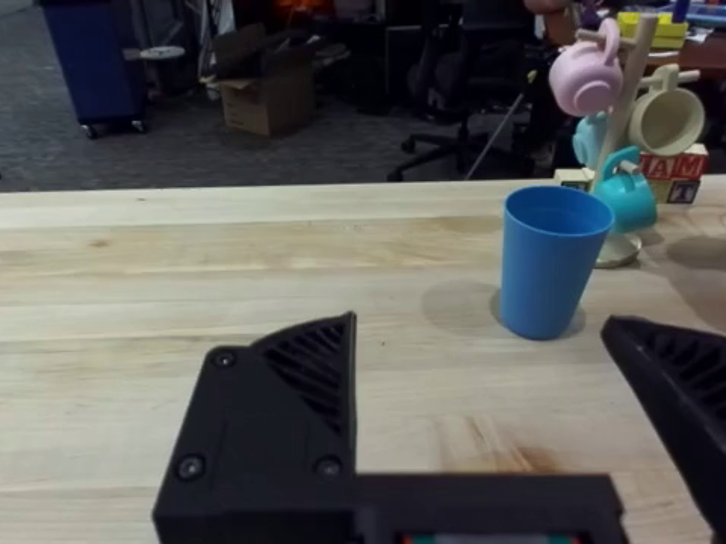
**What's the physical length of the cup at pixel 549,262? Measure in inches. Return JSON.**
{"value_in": 4.6}

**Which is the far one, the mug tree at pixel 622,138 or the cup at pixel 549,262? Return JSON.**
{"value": "mug tree"}

